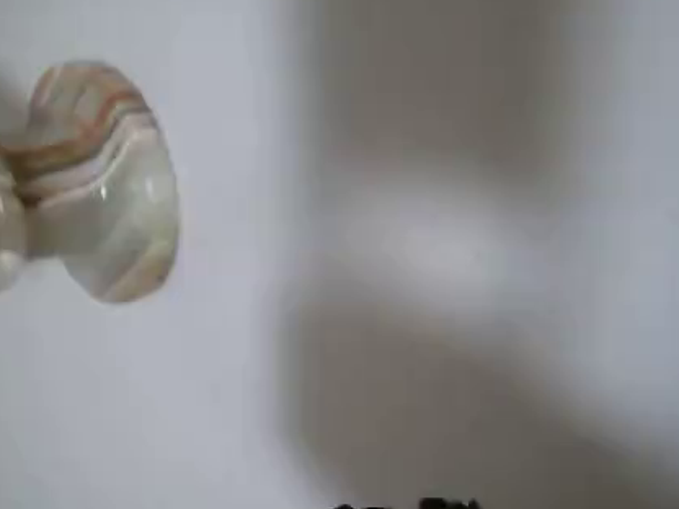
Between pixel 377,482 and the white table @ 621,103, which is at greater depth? pixel 377,482
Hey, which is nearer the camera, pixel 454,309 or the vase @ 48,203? pixel 454,309
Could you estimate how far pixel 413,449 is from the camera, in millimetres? 112
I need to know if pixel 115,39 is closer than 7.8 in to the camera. yes
